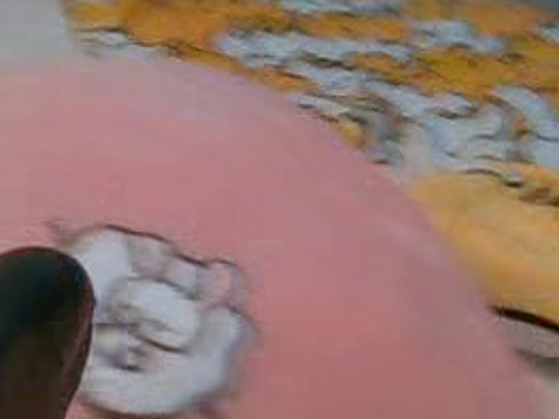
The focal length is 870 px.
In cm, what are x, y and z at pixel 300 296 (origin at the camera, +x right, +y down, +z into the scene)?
(0.8, 3.2, 31.2)

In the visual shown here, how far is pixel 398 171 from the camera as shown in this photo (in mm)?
698

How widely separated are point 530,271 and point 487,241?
3.0 cm

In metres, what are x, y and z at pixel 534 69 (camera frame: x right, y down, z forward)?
(0.307, -0.168, 1.048)

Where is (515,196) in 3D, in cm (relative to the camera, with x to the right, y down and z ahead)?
(15.6, -0.8, 57.4)

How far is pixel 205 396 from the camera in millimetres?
268

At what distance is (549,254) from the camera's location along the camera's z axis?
501 millimetres

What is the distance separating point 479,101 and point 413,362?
25.02 inches

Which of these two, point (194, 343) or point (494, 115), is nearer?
point (194, 343)

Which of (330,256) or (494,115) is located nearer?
(330,256)

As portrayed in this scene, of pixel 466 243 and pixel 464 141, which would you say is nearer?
pixel 466 243

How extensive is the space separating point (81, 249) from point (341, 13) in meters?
0.978

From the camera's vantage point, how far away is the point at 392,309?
0.325m

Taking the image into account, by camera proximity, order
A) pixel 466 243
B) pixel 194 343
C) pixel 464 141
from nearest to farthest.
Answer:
pixel 194 343 → pixel 466 243 → pixel 464 141

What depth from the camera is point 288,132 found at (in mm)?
429

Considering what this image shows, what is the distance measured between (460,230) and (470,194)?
0.051 meters

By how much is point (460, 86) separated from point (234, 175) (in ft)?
2.042

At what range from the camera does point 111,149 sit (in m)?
0.372

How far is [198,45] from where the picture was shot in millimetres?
990

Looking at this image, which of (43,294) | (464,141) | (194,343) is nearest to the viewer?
(43,294)

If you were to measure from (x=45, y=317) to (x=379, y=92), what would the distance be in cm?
82.5

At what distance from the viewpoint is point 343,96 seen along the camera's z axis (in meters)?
0.865

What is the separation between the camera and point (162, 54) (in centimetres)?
95.3
